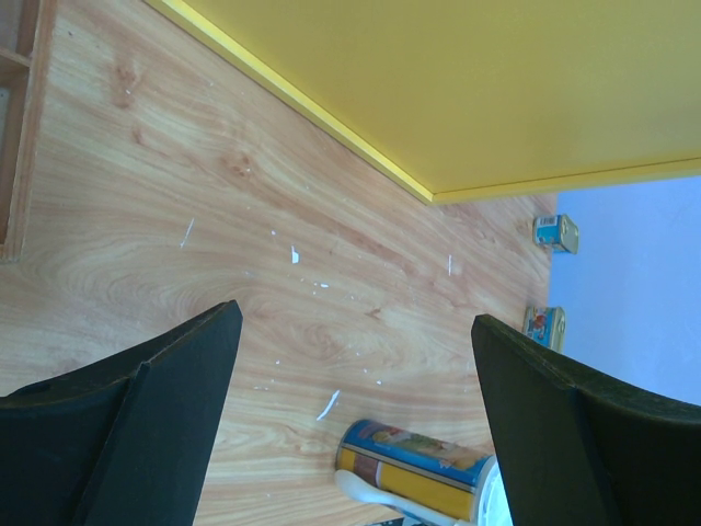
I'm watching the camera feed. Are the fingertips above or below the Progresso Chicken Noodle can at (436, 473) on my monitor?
The fingertips appear above the Progresso Chicken Noodle can at (436, 473) in the picture.

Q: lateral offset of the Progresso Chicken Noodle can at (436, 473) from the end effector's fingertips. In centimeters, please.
6.1 cm right or so.

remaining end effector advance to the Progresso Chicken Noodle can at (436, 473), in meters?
0.007 m forward.

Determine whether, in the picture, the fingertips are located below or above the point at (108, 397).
In the picture, the fingertips are above the point at (108, 397).

